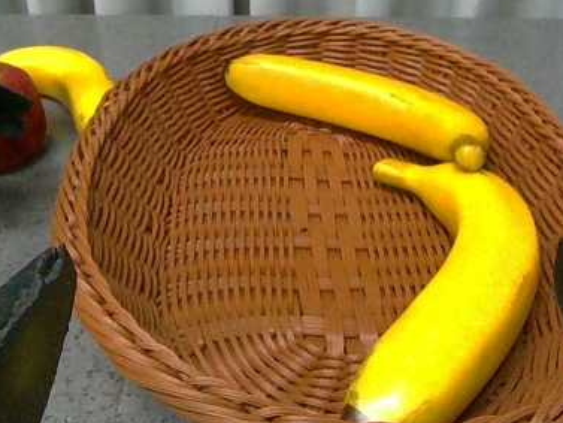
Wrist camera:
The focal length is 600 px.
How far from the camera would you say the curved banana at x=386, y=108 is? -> about 0.374 metres
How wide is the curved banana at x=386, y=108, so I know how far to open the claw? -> about 0.039 metres
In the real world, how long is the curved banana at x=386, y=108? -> about 0.176 metres
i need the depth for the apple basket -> about 0.307 metres
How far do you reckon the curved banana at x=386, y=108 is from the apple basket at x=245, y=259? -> about 0.136 metres
